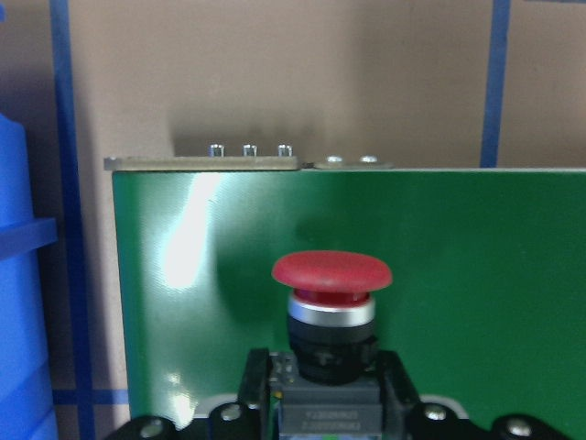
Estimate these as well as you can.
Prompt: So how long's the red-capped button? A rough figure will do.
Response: roughly 41 mm

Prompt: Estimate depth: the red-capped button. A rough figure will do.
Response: roughly 140 mm

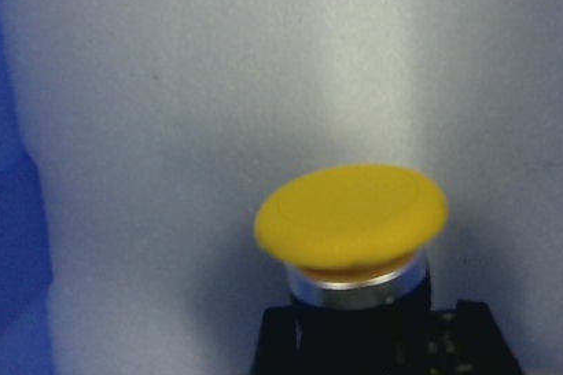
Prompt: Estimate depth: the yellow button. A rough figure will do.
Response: roughly 138 mm

